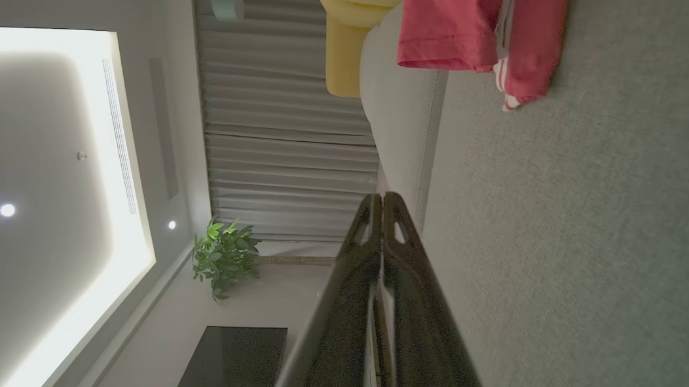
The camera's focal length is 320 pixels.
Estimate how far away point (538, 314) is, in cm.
17.6
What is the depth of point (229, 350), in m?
2.592
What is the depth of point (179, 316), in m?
2.944
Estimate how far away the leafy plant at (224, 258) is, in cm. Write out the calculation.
Physical size ≈ 71.3 cm
Edges: (223, 299), (226, 228)
Apparent size = √((226 - 223)² + (299 - 228)²) = 71 px
Distance = focal length · physical size / apparent size = 320 · 71.3 / 71 = 321.4 cm
